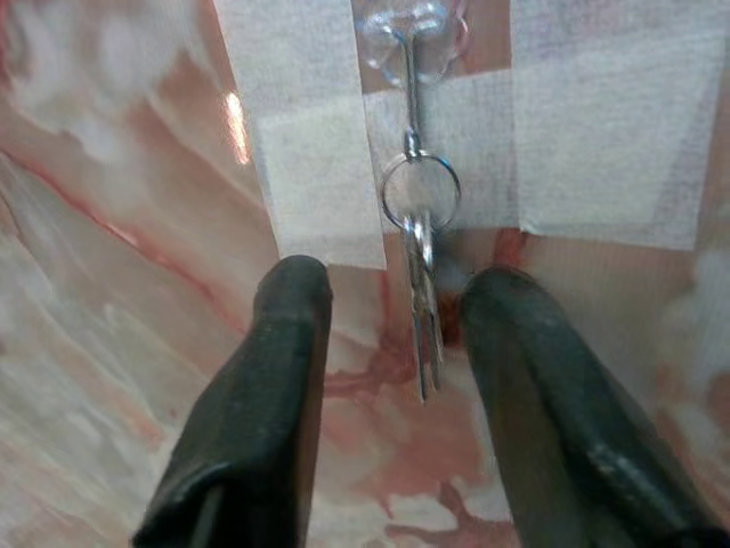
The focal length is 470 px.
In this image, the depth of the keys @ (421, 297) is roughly 115 millimetres.
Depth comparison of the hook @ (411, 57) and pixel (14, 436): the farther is pixel (14, 436).
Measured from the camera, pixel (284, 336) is 77 millimetres away.
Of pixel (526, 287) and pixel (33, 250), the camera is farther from pixel (33, 250).
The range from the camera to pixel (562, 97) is 82 millimetres.
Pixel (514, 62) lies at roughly 83 millimetres from the camera.
